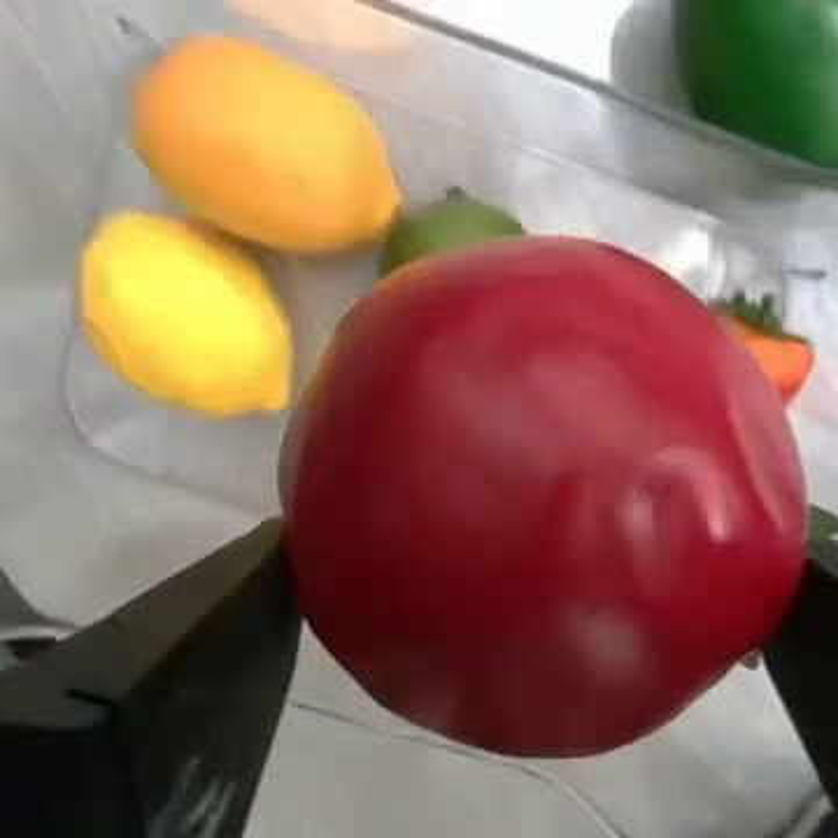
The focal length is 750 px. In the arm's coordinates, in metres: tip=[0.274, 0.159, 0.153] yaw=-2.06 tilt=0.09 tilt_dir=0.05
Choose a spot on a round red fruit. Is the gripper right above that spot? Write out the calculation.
Round red fruit: at (545, 487)
Where the gripper would land: (525, 554)
Offset right in the image ≈ 0.000 m
Offset up in the image ≈ 0.021 m
Image right, in the arm's axes = (cos(yaw), sin(yaw)) = (cos(-2.06), sin(-2.06)) = (-0.470, -0.883)
Image up, in the arm's axes = (-sin(yaw), cos(yaw)) = (0.883, -0.470)
Move = offset right × image right + offset up × image up = 0.000 × (-0.470, -0.883) + 0.021 × (0.883, -0.470) = (0.019, -0.010) m
Target = tip + move = (0.274, 0.159) + (0.019, -0.010) = (0.293, 0.149) m
Length of the move = √(0.019² + (-0.010)²) = 0.021 m
Lined up (within 0.02 m)? 0.021 ≥ 0.02, so no
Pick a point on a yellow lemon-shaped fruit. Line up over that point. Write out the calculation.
Yellow lemon-shaped fruit: at (187, 313)
Where the gripper would land: (525, 554)
Offset right in the image ≈ -0.090 m
Offset up in the image ≈ 0.021 m
Image right, in the arm's axes = (cos(yaw), sin(yaw)) = (cos(-2.06), sin(-2.06)) = (-0.470, -0.883)
Image up, in the arm's axes = (-sin(yaw), cos(yaw)) = (0.883, -0.470)
Move = offset right × image right + offset up × image up = -0.090 × (-0.470, -0.883) + 0.021 × (0.883, -0.470) = (0.061, 0.070) m
Target = tip + move = (0.274, 0.159) + (0.061, 0.070) = (0.335, 0.229) m
Length of the move = √(0.061² + 0.070²) = 0.093 m
Already lined up (within 0.02 m)? 0.093 ≥ 0.02, so no
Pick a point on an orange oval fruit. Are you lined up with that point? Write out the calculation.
Orange oval fruit: at (261, 143)
Where the gripper would land: (525, 554)
Offset right in the image ≈ -0.065 m
Offset up in the image ≈ 0.065 m
Image right, in the arm's axes = (cos(yaw), sin(yaw)) = (cos(-2.06), sin(-2.06)) = (-0.470, -0.883)
Image up, in the arm's axes = (-sin(yaw), cos(yaw)) = (0.883, -0.470)
Move = offset right × image right + offset up × image up = -0.065 × (-0.470, -0.883) + 0.065 × (0.883, -0.470) = (0.088, 0.027) m
Target = tip + move = (0.274, 0.159) + (0.088, 0.027) = (0.362, 0.186) m
Length of the move = √(0.088² + 0.027²) = 0.092 m
Lined up (within 0.02 m)? 0.092 ≥ 0.02, so no
